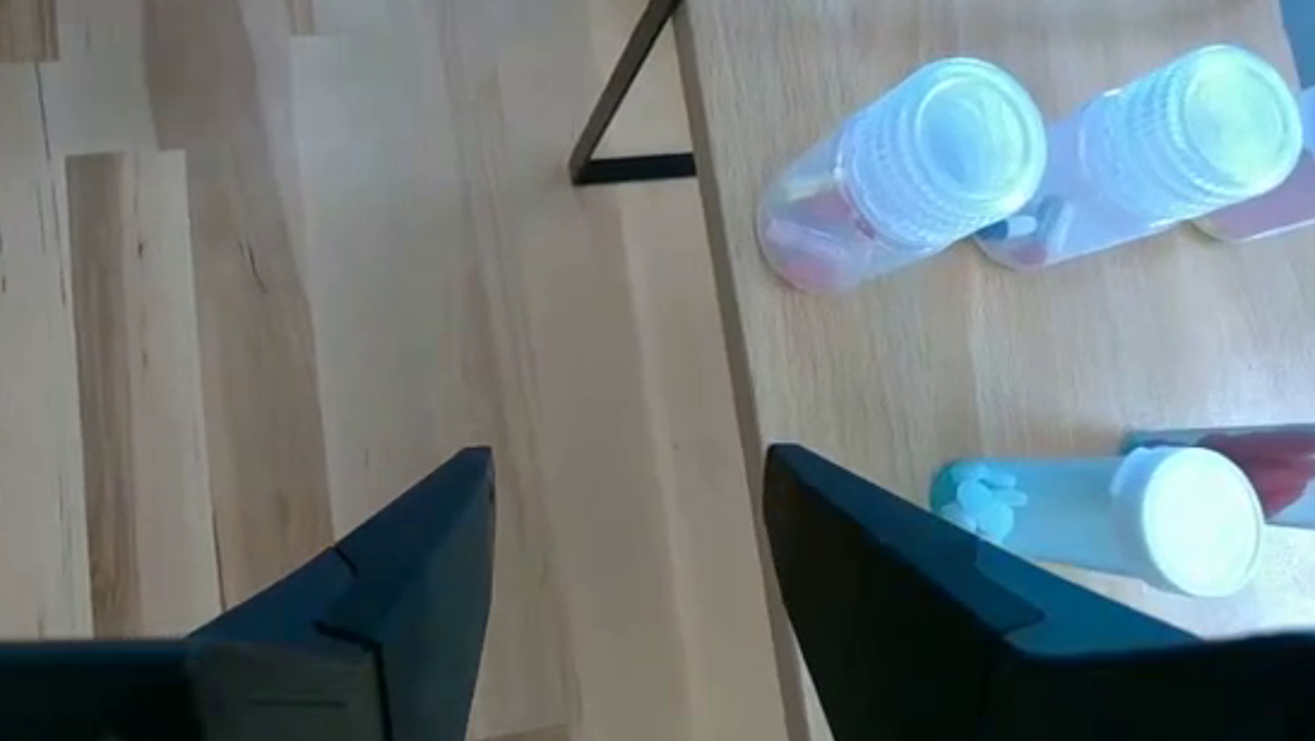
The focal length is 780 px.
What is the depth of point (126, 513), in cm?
28.9
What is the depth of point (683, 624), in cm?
32.5
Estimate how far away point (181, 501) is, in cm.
29.3
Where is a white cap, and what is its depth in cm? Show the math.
Position in the image: (1186, 499)
Endpoints: (1116, 522), (1263, 522)
Span in pixels = 1263 - 1116 = 147 px
Real span ≈ 2.7 cm
Depth = focal length × real span / span in pixels = 780 × 2.7 / 147 = 14.3 cm
